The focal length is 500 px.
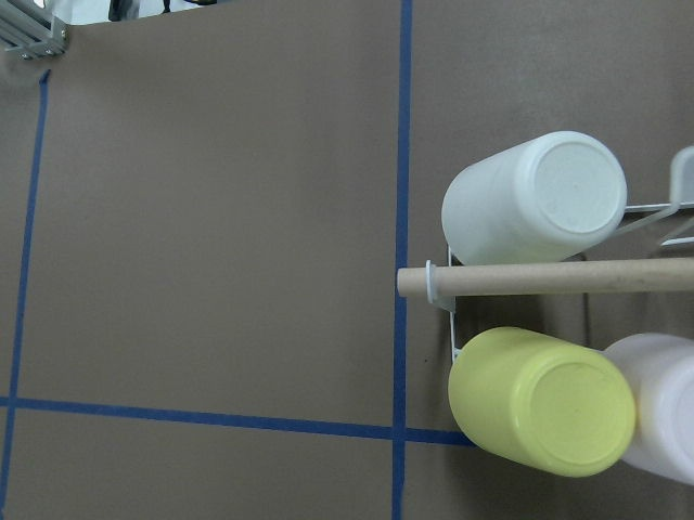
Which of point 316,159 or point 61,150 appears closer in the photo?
point 316,159

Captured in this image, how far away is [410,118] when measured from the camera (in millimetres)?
426

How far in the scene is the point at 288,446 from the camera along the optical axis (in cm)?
41.4

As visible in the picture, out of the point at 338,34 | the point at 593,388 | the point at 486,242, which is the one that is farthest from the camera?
the point at 338,34

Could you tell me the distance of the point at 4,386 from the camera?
1.654 ft

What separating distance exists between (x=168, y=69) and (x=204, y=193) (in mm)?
140

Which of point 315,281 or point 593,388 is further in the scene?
point 315,281

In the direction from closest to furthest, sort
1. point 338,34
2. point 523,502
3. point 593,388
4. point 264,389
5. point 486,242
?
point 593,388
point 486,242
point 523,502
point 264,389
point 338,34

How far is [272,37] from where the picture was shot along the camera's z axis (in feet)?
1.56

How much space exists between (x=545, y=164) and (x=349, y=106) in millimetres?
245

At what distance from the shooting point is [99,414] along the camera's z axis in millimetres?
469

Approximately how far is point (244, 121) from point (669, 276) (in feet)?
1.24

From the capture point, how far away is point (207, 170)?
474 millimetres

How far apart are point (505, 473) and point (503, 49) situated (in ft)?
1.09

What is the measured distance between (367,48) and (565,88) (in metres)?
0.17

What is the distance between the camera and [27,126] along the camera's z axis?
0.55 m

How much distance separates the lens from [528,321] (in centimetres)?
37.5

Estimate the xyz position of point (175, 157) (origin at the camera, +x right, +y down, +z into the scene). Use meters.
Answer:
(-0.168, -0.098, 0.487)

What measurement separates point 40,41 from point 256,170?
0.944ft

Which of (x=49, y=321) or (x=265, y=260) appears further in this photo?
(x=49, y=321)

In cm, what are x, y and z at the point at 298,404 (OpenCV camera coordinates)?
(-4.1, 12.2, 41.7)

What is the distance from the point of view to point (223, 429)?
17.00 inches

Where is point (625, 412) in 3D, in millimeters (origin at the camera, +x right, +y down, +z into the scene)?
(117, 65, 212)
